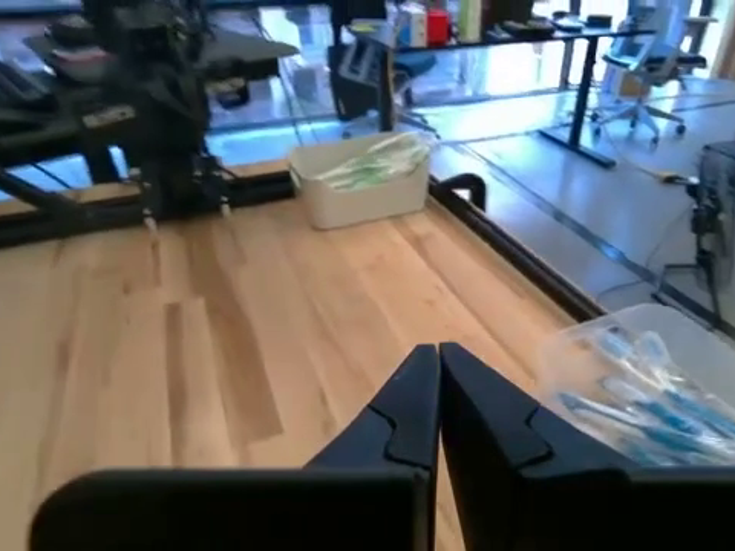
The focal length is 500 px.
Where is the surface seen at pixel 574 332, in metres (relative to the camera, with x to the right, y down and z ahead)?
(0.166, 0.046, 0.386)

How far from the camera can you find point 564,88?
4.000m

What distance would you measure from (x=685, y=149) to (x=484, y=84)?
60.87 inches

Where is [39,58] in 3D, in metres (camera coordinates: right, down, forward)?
(-0.777, -0.514, 1.212)

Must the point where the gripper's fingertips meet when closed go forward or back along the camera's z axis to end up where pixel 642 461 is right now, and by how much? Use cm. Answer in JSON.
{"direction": "forward", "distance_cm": 21.5}

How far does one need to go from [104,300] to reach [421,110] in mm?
3687

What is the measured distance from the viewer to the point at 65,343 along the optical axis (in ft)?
1.717

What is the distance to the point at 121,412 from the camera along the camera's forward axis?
1.453 ft

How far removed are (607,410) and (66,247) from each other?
0.687m

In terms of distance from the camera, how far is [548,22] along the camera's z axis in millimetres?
2635

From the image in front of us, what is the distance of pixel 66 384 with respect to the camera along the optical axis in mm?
475

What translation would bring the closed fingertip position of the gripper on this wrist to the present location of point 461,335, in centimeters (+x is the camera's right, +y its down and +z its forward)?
(8.1, 4.4, 39.8)

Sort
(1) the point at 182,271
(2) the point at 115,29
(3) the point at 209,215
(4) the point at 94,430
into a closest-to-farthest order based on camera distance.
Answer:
(4) the point at 94,430, (2) the point at 115,29, (1) the point at 182,271, (3) the point at 209,215

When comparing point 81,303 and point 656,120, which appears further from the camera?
point 656,120

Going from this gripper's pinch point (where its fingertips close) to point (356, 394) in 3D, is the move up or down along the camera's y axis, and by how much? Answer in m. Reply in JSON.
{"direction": "down", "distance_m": 0.088}

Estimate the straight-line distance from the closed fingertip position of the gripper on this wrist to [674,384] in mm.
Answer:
335

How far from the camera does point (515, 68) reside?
389.4 cm

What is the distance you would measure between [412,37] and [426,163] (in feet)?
5.994

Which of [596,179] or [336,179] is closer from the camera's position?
[336,179]

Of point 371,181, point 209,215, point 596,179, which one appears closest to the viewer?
point 371,181

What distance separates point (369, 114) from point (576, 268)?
6.607 ft

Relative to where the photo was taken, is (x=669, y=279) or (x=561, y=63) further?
(x=561, y=63)

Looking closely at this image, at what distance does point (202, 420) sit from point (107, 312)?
21.5 cm

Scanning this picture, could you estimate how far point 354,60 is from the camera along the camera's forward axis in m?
3.175

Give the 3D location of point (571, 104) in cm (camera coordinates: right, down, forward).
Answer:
(166.5, -138.7, 392.0)

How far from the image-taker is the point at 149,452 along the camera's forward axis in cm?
40.6

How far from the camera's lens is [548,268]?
22.52 inches
